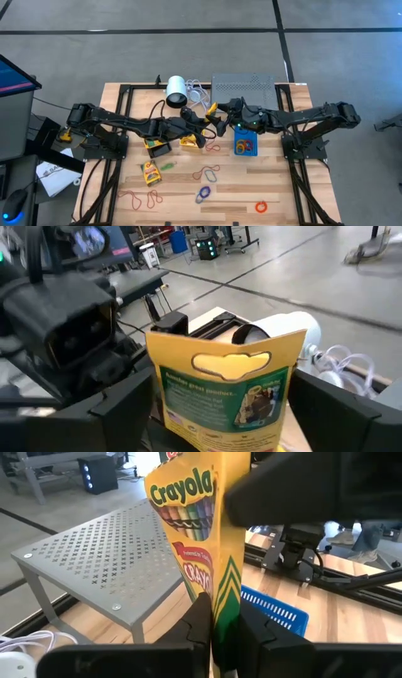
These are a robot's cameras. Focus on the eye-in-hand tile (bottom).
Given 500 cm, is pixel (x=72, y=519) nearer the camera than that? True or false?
True.
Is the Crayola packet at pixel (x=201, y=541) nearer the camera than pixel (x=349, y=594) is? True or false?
True.
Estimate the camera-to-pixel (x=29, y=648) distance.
Around 32.4 cm.
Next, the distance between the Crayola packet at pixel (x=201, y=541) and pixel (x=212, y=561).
Around 1.5 cm.
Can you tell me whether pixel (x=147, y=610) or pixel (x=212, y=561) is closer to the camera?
Pixel (x=212, y=561).
